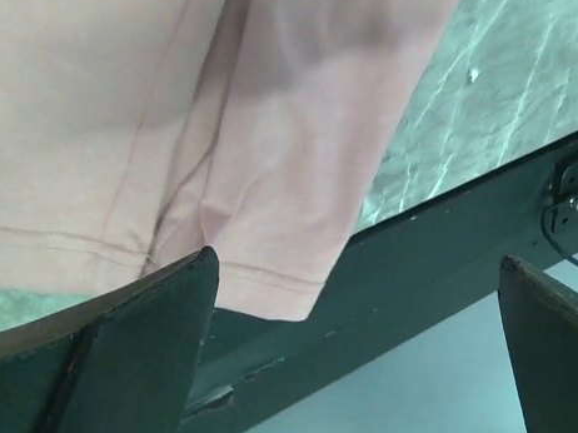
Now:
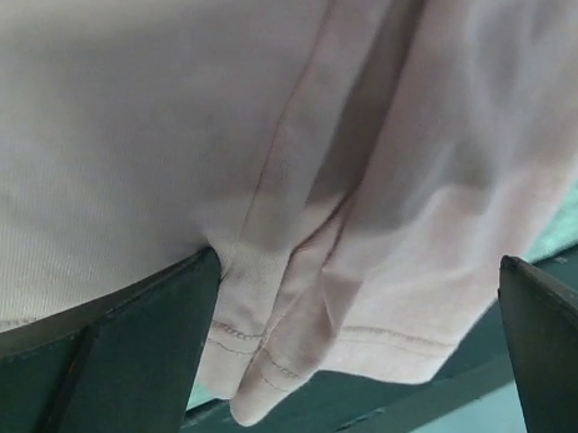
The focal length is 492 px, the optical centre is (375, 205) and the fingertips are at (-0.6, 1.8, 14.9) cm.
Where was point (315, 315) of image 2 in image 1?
[196, 239]
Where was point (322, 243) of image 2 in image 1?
[198, 180]
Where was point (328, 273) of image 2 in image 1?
[206, 204]
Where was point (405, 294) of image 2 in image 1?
[273, 235]
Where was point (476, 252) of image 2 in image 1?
[325, 199]
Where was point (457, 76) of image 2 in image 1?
[278, 50]
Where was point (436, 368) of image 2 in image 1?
[309, 306]
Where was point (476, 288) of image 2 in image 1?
[329, 232]
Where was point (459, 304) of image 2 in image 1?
[318, 246]
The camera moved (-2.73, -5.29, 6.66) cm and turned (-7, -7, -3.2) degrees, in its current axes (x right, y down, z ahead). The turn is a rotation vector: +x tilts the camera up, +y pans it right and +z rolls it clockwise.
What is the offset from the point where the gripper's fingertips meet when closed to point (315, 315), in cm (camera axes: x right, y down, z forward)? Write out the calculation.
In image 1: (196, 239)
Lens distortion: small
Corrected for the turn = (196, 239) rotated by (7, 7, 3.2) degrees = (262, 171)
Disparity in y = 171 - 315 = -144 px
Pixels from centre = 171 - 205 = -34 px
Depth = (focal length * move down - pixels from centre * move ahead) / disparity = (492 * (-5.29) - (-34) * 6.66) / (-144) = (-2602.68 - (-226.44)) / (-144) = -2376.24 / (-144) = 16.5 cm
Right of the camera = (x - centre x) * depth / focal length = (315 - 375) * 16.5 / 492 = -2.0 cm
Down from the camera = (y - centre y) * depth / focal length = (315 - 205) * 16.5 / 492 = 3.7 cm
From the fingertips = (right, down, depth) - fingertips = (-2.0, 3.7, 16.5) - (-0.6, 1.8, 14.9) = (-1.4, 1.9, 1.6) cm
If I closed now, would that point be between the fingertips? no
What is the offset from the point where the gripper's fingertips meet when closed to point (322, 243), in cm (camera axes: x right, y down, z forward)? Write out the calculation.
In image 1: (198, 180)
Lens distortion: small
Corrected for the turn = (198, 180) rotated by (7, 7, 3.2) degrees = (265, 113)
Disparity in y = 113 - 243 = -130 px
Pixels from centre = 113 - 205 = -92 px
Depth = (focal length * move down - pixels from centre * move ahead) / disparity = (492 * (-5.29) - (-92) * 6.66) / (-130) = (-2602.68 - (-612.72)) / (-130) = -1989.96 / (-130) = 15.3 cm
Right of the camera = (x - centre x) * depth / focal length = (322 - 375) * 15.3 / 492 = -1.6 cm
Down from the camera = (y - centre y) * depth / focal length = (243 - 205) * 15.3 / 492 = 1.2 cm
From the fingertips = (right, down, depth) - fingertips = (-1.6, 1.2, 15.3) - (-0.6, 1.8, 14.9) = (-1.0, -0.6, 0.4) cm
If I closed now, would that point be between the fingertips? maybe
